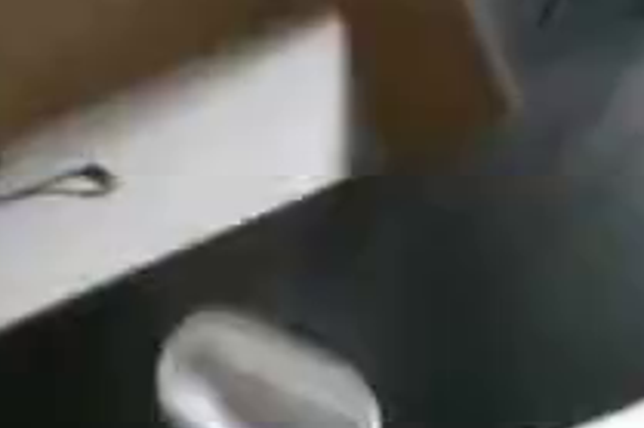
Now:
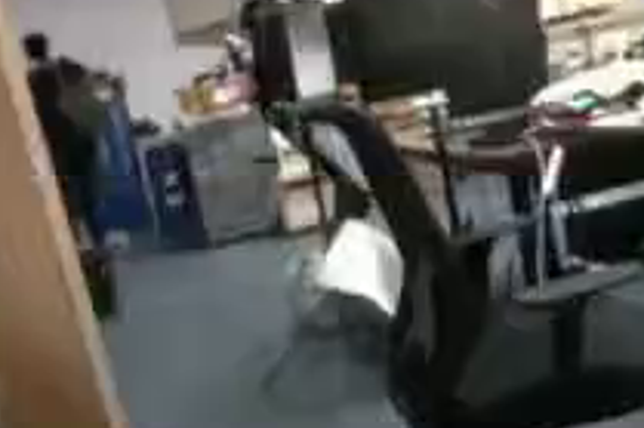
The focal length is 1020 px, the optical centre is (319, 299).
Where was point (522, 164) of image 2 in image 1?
out of view
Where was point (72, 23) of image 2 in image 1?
out of view
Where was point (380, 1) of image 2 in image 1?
out of view
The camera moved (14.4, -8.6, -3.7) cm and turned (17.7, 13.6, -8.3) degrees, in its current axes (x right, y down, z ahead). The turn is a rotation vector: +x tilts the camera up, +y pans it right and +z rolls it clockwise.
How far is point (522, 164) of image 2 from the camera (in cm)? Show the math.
Match in image 1: out of view, so can't triangulate
Depth ~ 238.1 cm
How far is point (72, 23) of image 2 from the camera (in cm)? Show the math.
Match in image 1: out of view, so can't triangulate
Depth ~ 555.8 cm
